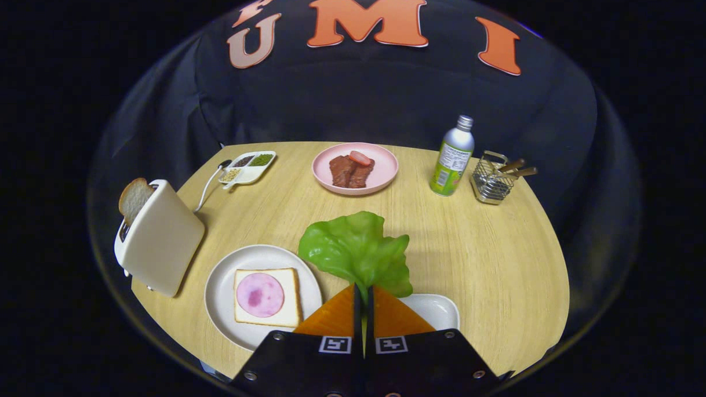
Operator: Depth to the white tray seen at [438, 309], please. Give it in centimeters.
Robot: 20.8
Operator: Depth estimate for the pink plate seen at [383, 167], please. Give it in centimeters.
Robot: 47.9
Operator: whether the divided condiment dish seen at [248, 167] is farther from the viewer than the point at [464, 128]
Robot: yes
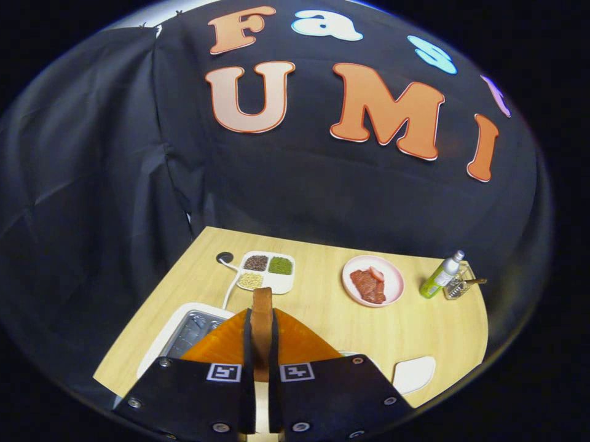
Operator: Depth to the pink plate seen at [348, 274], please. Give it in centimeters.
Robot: 56.4
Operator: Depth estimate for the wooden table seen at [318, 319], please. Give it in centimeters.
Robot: 43.1
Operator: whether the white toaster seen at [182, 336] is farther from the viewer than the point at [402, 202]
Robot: no
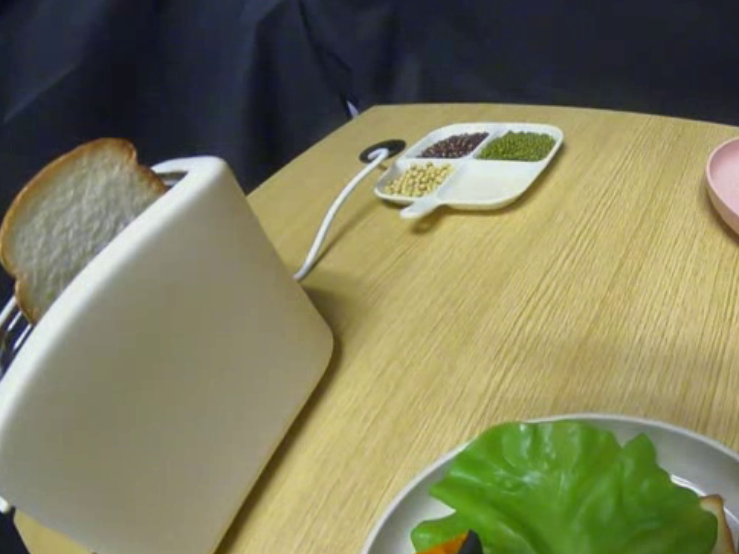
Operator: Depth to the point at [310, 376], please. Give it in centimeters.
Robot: 29.1
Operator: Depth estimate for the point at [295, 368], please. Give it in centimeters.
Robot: 28.1
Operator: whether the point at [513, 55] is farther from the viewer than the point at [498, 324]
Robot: yes
